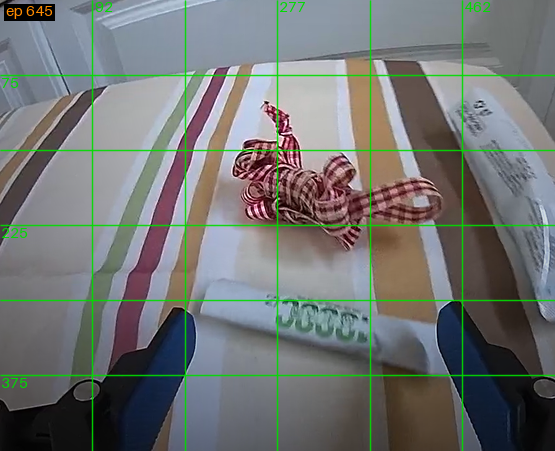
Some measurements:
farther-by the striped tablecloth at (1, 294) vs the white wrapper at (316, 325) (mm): 42
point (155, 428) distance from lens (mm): 81
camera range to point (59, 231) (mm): 198
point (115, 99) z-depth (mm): 303
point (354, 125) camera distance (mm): 222
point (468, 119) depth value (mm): 178
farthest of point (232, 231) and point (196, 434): point (232, 231)
